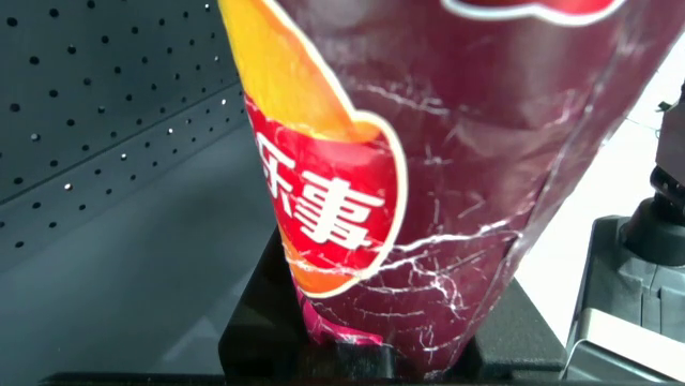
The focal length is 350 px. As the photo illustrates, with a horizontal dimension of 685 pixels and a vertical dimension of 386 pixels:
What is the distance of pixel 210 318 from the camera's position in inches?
10.38

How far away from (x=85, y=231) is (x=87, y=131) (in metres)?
0.085

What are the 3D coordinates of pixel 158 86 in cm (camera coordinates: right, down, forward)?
(-16.3, -9.9, 31.1)

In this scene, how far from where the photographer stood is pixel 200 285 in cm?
28.2

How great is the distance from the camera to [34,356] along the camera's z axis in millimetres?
226

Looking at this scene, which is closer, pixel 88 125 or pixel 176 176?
pixel 88 125

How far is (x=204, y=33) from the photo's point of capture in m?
0.329

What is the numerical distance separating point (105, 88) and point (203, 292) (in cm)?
17.7

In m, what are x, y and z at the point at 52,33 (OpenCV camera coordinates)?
(-0.189, -0.107, 0.227)

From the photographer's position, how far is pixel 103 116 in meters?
0.278

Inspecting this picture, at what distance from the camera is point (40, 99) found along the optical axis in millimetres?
236

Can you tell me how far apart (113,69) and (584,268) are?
61.5 cm

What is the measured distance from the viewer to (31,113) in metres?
0.235

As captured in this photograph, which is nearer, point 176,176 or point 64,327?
point 64,327

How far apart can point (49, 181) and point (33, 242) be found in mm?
50

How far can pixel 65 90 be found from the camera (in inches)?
9.72

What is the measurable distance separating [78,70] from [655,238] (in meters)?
0.671

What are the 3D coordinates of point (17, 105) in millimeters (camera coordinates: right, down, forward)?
(-214, -61, 230)

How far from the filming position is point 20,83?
223 mm

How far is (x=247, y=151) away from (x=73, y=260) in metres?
0.194

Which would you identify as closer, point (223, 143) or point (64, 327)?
point (64, 327)
